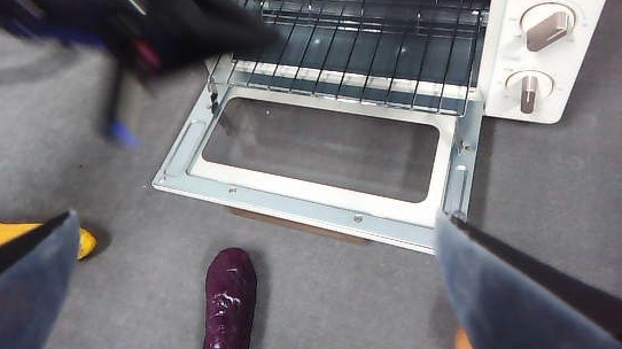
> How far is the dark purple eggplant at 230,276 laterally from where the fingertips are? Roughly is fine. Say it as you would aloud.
three centimetres left
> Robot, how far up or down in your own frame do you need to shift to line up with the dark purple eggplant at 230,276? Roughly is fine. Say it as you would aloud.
twenty-one centimetres down
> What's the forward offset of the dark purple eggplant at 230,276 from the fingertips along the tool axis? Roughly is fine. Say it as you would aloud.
twenty-five centimetres
